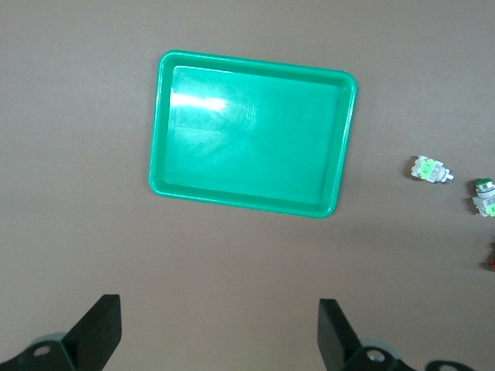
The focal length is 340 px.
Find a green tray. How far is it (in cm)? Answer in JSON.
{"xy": [250, 133], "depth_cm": 60.5}
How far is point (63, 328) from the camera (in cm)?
69.2
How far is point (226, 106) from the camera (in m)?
0.60
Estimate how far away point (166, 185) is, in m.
0.62
